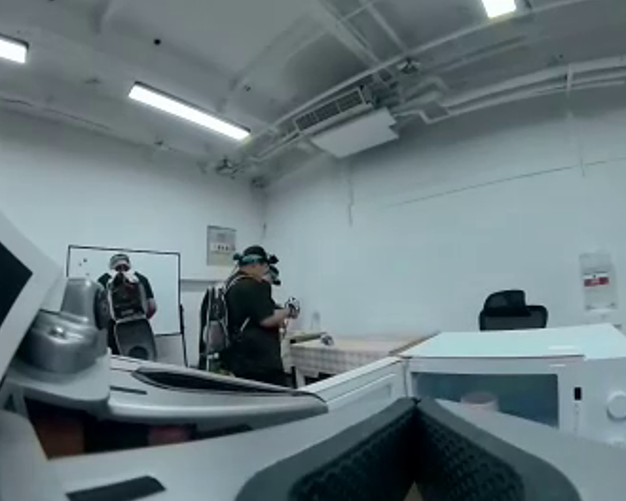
Prompt: Depth of the spot at pixel [298, 65] from the viewer (meters)? Reply in plain English.
Response: Its depth is about 2.85 meters.

Prompt: What depth does the camera see the spot at pixel [552, 50] at (meters)? Reply in plain English.
Response: Depth: 1.72 meters.

Prompt: how far away is the spot at pixel [386, 382] from the spot at pixel [552, 50]
Report lengths in meters. Reply in plain English.
Response: Roughly 3.15 meters.

Prompt: Can you tell how far the spot at pixel [386, 382] is from the camera (meters)? Reply in plain English.
Response: I'd estimate 0.48 meters.

Prompt: distance the spot at pixel [478, 310] and the spot at pixel [359, 380]
Report lengths in meters. Reply in plain English.
Response: Looks like 2.36 meters.

Prompt: Which has more distance from the camera: the spot at pixel [471, 177] or the spot at pixel [359, 380]? Reply in plain English.
Response: The spot at pixel [471, 177] lies farther out.

